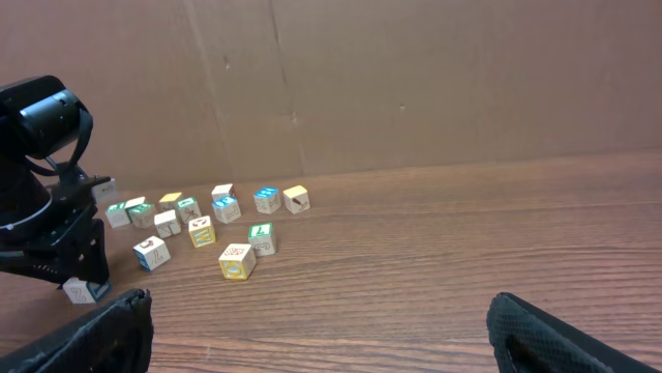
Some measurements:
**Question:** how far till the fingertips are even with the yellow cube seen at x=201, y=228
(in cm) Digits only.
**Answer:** 33.0

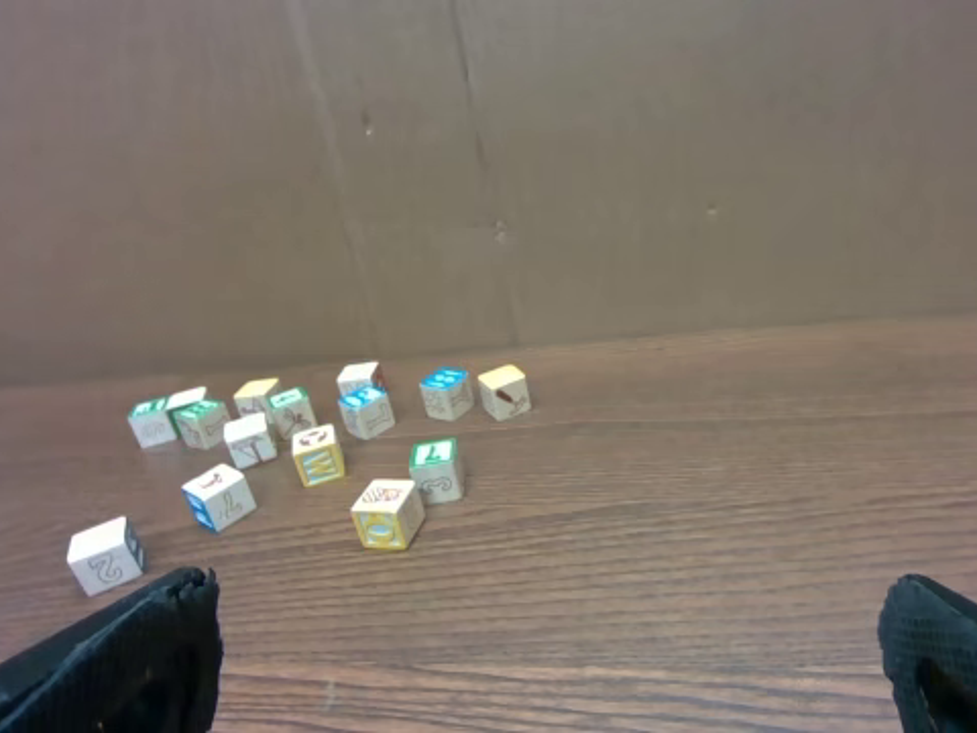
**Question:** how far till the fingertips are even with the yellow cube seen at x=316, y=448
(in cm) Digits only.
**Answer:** 32.9

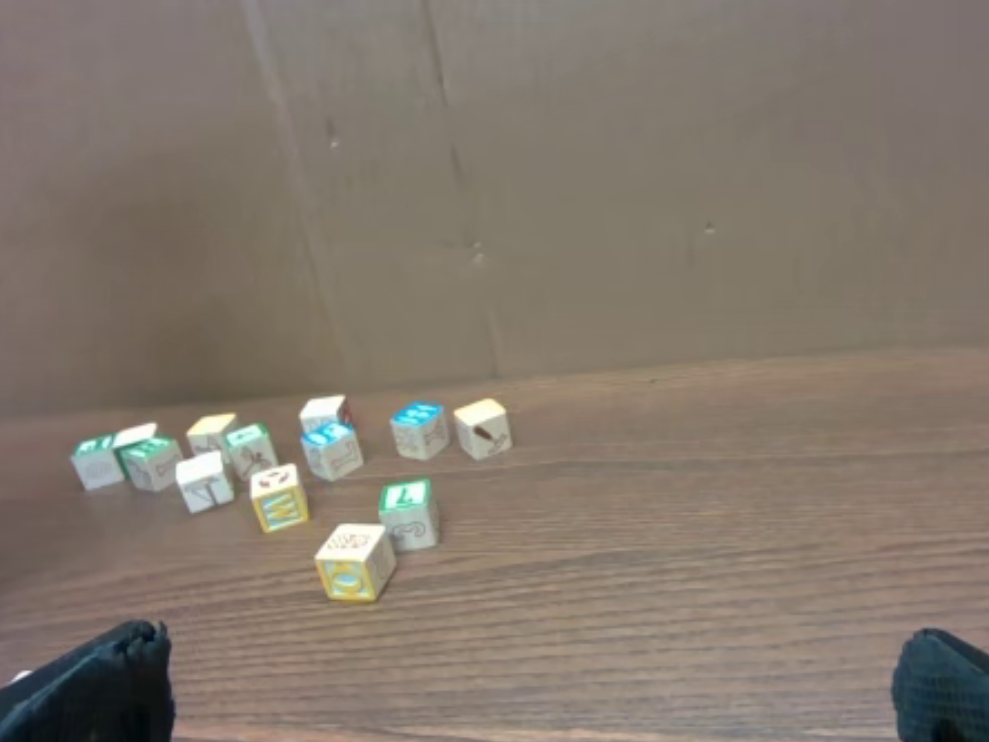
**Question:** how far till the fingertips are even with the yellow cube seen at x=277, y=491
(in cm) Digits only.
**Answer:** 33.0

